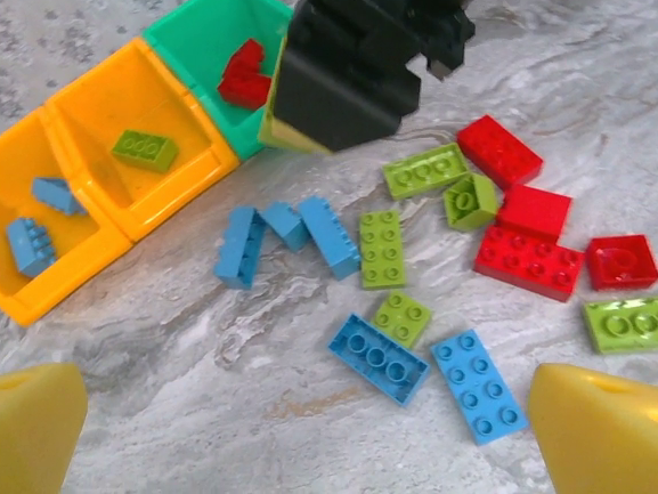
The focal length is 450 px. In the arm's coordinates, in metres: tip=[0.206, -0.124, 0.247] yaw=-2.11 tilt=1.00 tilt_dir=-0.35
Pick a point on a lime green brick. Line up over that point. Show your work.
Lime green brick: pixel (380, 234)
Spot straight below the gripper: (407, 449)
Error right in the image ≈ -0.004 m
Error up in the image ≈ 0.153 m
Image right, in the arm's axes = (cos(yaw), sin(yaw)) = (cos(-2.11), sin(-2.11)) = (-0.513, -0.858)
Image up, in the arm's axes = (-sin(yaw), cos(yaw)) = (0.858, -0.513)
Move = error right × image right + error up × image up = -0.004 × (-0.513, -0.858) + 0.153 × (0.858, -0.513) = (0.133, -0.075) m
New position = tip + move = (0.206, -0.124) + (0.133, -0.075) = (0.339, -0.199) m
Length of the move = √(0.133² + (-0.075)²) = 0.153 m
Already lined up (within 0.02 m)? 0.153 ≥ 0.02, so no
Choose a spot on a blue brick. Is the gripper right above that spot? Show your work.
Blue brick: pixel (492, 413)
Spot straight below the gripper: (407, 449)
Error right in the image ≈ 0.053 m
Error up in the image ≈ 0.018 m
Image right, in the arm's axes = (cos(yaw), sin(yaw)) = (cos(-2.11), sin(-2.11)) = (-0.513, -0.858)
Image up, in the arm's axes = (-sin(yaw), cos(yaw)) = (0.858, -0.513)
Move = error right × image right + error up × image up = 0.053 × (-0.513, -0.858) + 0.018 × (0.858, -0.513) = (-0.012, -0.055) m
New position = tip + move = (0.206, -0.124) + (-0.012, -0.055) = (0.194, -0.179) m
Length of the move = √((-0.012)² + (-0.055)²) = 0.056 m
Lined up (within 0.02 m)? 0.056 ≥ 0.02, so no
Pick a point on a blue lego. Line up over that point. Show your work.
Blue lego: pixel (336, 248)
Spot straight below the gripper: (407, 449)
Error right in the image ≈ -0.035 m
Error up in the image ≈ 0.134 m
Image right, in the arm's axes = (cos(yaw), sin(yaw)) = (cos(-2.11), sin(-2.11)) = (-0.513, -0.858)
Image up, in the arm's axes = (-sin(yaw), cos(yaw)) = (0.858, -0.513)
Move = error right × image right + error up × image up = -0.035 × (-0.513, -0.858) + 0.134 × (0.858, -0.513) = (0.133, -0.039) m
New position = tip + move = (0.206, -0.124) + (0.133, -0.039) = (0.339, -0.163) m
Length of the move = √(0.133² + (-0.039)²) = 0.139 m
Already lined up (within 0.02 m)? 0.139 ≥ 0.02, so no
